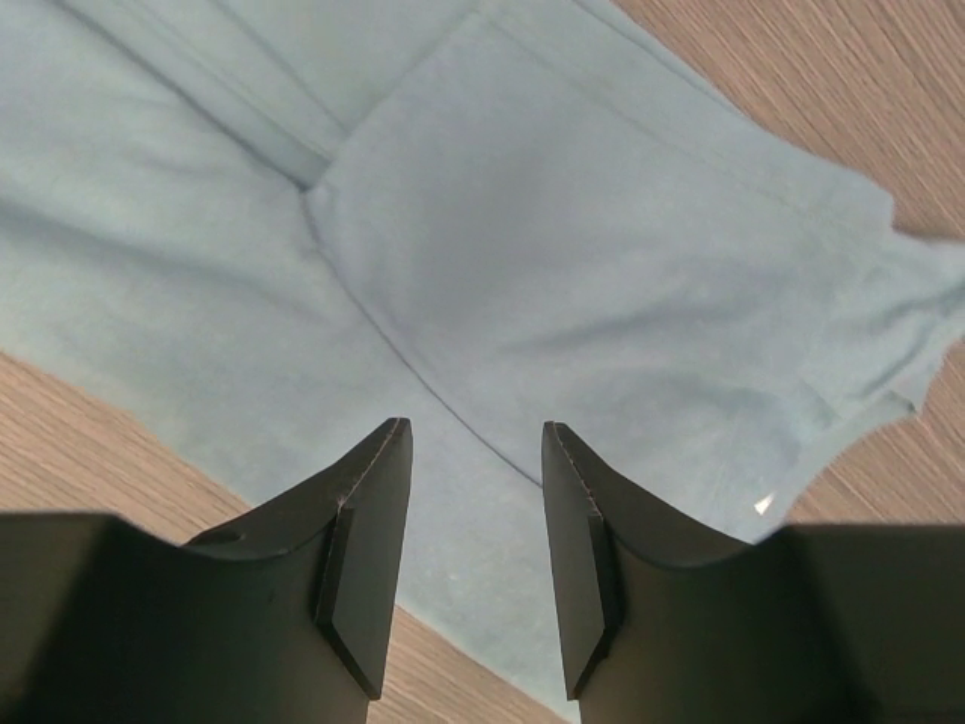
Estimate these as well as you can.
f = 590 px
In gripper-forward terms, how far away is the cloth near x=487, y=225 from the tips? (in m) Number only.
0.12
